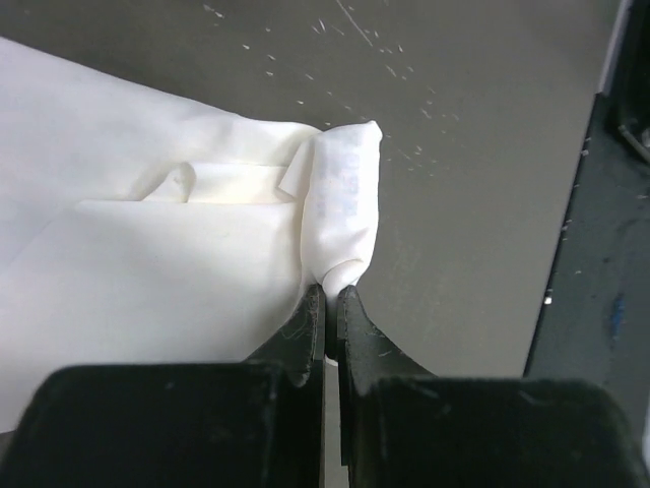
depth to point x=498, y=139 - 21 cm
lens-to-point x=620, y=20 distance - 28 cm
point x=515, y=177 distance from viewpoint - 22 cm
point x=334, y=237 camera distance - 14 cm
depth order point x=406, y=282 vs point x=243, y=225 - farther - point x=406, y=282
distance camera to point x=65, y=64 - 12 cm
point x=498, y=139 / point x=620, y=20 distance - 17 cm
